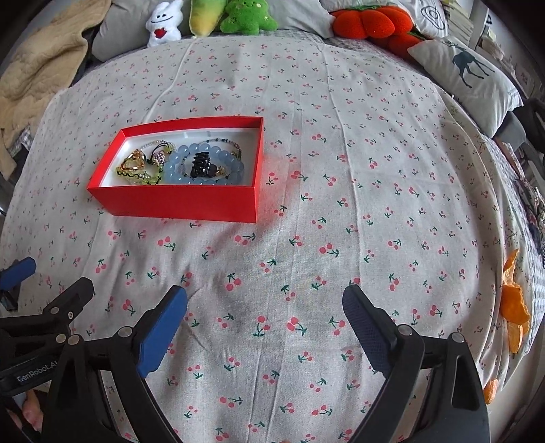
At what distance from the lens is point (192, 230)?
19.6 centimetres

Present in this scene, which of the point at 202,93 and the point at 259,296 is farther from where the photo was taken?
the point at 202,93

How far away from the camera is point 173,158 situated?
18.2cm

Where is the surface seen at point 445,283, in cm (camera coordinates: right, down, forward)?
(20.7, 6.1, 17.3)

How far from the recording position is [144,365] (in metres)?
0.053

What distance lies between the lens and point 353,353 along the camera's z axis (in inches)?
5.83

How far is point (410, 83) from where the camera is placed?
0.950 ft

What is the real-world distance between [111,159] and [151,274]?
0.466 ft

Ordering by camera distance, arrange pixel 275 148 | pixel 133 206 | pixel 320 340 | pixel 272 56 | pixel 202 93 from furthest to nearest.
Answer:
pixel 272 56
pixel 202 93
pixel 275 148
pixel 133 206
pixel 320 340

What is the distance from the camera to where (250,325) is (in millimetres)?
159

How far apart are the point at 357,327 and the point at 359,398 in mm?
119

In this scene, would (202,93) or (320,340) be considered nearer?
(320,340)

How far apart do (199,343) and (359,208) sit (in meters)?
0.203

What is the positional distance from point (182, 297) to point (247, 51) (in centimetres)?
44.4

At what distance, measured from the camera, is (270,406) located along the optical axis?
0.127 meters

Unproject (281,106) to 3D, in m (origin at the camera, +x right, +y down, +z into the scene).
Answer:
(0.020, -0.179, 0.264)

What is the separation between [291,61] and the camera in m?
0.309

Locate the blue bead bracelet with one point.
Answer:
[204, 167]
